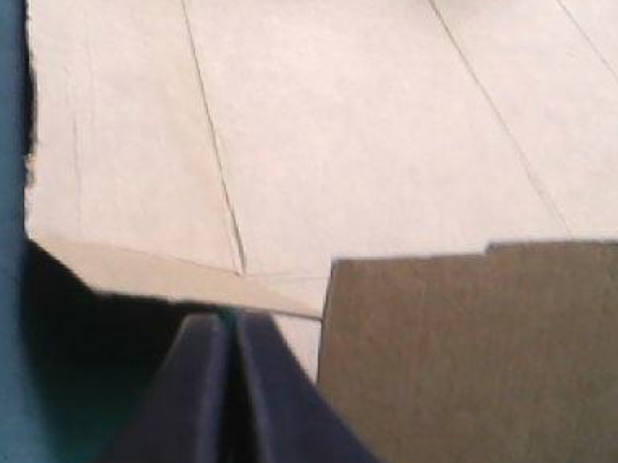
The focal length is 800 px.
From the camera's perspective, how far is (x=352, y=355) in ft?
0.916

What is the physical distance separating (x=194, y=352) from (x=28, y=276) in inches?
9.76

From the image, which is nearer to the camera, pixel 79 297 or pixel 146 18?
pixel 79 297

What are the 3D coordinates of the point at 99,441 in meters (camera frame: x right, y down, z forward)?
(-0.077, 0.077, 0.294)

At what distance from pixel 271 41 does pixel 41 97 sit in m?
0.152

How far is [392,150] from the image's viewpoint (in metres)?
0.430

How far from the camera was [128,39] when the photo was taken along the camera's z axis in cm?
43.4

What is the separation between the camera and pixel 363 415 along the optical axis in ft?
0.946

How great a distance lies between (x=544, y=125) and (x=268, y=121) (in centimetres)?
16.3

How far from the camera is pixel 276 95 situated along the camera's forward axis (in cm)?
43.7

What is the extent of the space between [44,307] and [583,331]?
0.678 feet

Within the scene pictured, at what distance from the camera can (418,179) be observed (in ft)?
1.380

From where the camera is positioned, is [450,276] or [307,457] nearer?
[307,457]

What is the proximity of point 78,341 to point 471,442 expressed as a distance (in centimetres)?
15.4

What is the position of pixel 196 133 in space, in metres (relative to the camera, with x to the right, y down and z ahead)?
(-0.058, -0.050, 0.403)

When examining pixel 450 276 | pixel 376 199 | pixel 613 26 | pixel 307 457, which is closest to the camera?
pixel 307 457

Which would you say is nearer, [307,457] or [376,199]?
[307,457]

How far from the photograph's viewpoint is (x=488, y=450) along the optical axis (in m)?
0.310

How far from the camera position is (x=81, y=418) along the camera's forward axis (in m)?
0.298

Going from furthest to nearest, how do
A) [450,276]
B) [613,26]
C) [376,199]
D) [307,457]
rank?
[613,26], [376,199], [450,276], [307,457]

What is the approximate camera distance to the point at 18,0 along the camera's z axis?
0.437m

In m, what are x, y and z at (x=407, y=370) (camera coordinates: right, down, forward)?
(0.033, 0.048, 0.288)

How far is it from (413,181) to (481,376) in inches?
5.62
